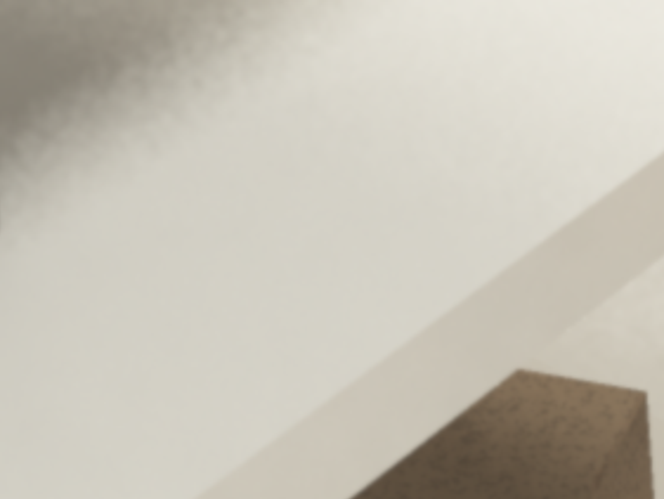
**Distance of pixel (114, 450) from the lens? Give it in inches. A rough figure will do.**
9

**Depth reading at pixel (528, 346)? Give it in inches. A rough figure will do.**
10

**What's the depth of pixel (93, 322) in this frame? Give it in inches. A rough figure will do.**
10

**Along the viewing direction, how far away is pixel (322, 353)? Give it in inches. A rough figure will do.**
10

**From this vantage point, how far off is pixel (409, 109)? Give it in inches. A rough figure will do.**
11

**Camera-to-pixel (280, 318) range? Give it in inches. A rough figure will do.**
10

**How far away does pixel (452, 261) sit from the point where this was shot? Give it in inches. A rough figure will do.**
10

